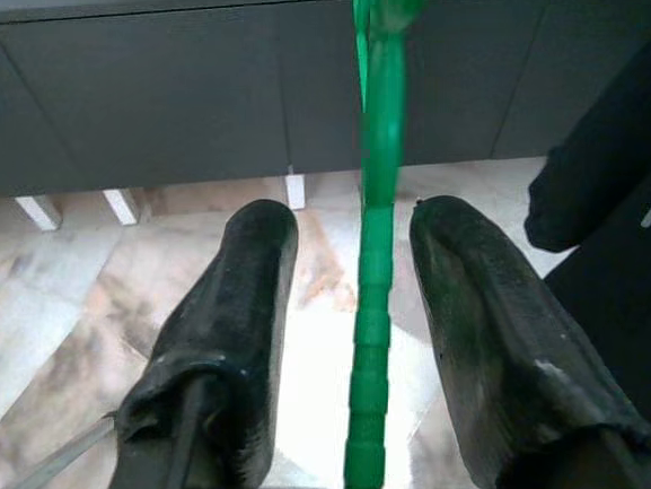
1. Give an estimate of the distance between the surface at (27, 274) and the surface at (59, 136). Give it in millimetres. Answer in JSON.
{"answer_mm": 426}
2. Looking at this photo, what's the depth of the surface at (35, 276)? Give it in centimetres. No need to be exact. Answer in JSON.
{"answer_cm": 102}
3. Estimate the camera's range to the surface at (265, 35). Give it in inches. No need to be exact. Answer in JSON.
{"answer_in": 25}
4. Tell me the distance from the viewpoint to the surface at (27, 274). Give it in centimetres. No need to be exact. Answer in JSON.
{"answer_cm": 102}
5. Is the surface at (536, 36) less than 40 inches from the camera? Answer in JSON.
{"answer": true}
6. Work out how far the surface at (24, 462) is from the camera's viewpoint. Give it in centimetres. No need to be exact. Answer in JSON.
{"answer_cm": 80}
